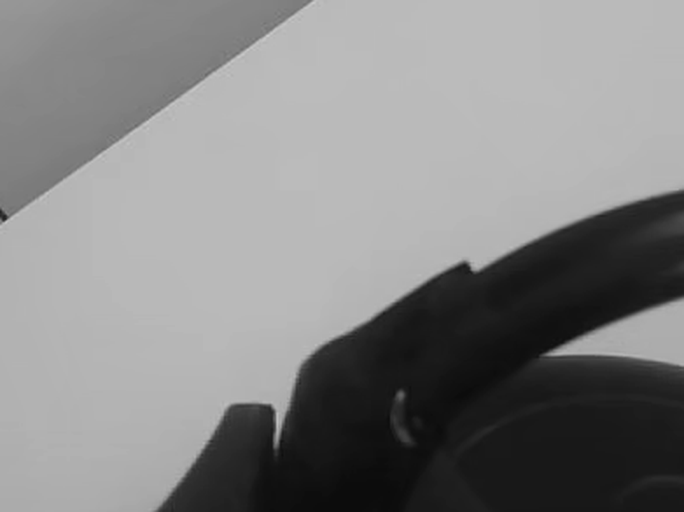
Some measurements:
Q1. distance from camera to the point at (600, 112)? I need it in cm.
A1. 37.2 cm.

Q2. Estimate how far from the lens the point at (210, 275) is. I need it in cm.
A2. 38.8 cm.

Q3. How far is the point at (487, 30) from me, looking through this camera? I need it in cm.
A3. 41.9 cm.

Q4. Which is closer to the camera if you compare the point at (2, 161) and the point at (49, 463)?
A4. The point at (49, 463).

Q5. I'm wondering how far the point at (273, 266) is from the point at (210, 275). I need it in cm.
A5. 2.5 cm.

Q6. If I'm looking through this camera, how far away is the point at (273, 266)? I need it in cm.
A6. 38.0 cm.

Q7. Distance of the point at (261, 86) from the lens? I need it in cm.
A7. 44.6 cm.

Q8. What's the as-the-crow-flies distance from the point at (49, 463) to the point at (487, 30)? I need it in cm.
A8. 23.1 cm.

